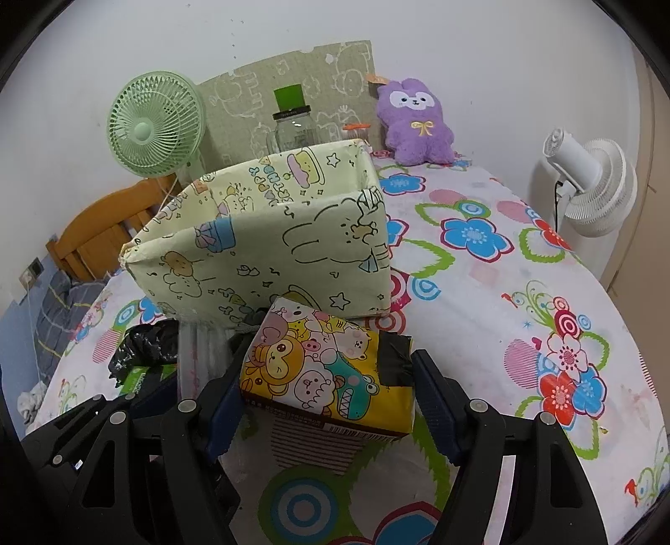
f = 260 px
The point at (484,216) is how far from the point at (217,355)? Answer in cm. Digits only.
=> 30.5
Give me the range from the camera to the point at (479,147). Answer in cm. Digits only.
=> 50.8
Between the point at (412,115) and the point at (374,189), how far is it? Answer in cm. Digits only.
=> 39.3
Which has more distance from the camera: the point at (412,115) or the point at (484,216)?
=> point at (412,115)
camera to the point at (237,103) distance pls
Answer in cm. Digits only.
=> 46.0
